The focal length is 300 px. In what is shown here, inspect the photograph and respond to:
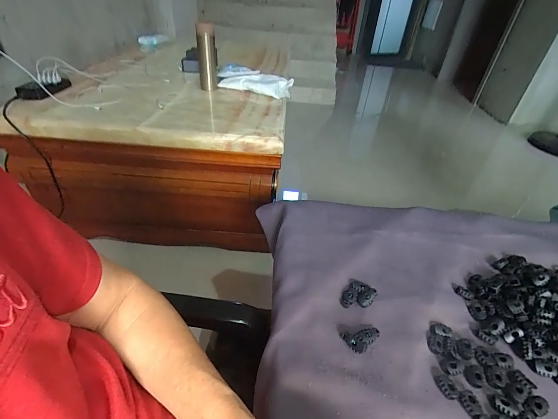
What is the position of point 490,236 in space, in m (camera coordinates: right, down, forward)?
(0.366, 0.046, 0.511)

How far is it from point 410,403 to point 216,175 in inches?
31.86

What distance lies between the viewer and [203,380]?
25.0 cm

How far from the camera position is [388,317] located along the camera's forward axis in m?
0.365

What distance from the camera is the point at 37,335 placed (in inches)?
6.92

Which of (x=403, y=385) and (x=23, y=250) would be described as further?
(x=403, y=385)

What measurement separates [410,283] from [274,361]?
0.216 m

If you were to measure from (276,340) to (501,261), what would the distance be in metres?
0.376

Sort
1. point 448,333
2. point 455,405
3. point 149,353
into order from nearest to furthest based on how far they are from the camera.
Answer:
point 149,353 < point 455,405 < point 448,333

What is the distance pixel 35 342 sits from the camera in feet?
0.569

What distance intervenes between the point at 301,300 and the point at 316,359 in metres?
0.078

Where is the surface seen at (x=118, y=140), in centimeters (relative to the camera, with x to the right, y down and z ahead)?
(-48.7, -21.1, 90.2)

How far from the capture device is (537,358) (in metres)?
0.338

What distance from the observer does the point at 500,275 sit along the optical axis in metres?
0.444

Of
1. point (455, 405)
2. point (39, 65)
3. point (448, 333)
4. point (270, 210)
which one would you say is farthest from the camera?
point (39, 65)

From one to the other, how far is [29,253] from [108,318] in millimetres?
109

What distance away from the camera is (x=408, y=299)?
15.23 inches

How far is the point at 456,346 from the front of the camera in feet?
1.119

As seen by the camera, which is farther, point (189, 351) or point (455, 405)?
point (455, 405)

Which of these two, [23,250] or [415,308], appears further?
[415,308]

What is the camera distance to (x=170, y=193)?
3.339ft

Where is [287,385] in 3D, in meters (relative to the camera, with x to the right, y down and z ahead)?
(0.008, 0.176, 0.295)

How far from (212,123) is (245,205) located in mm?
288
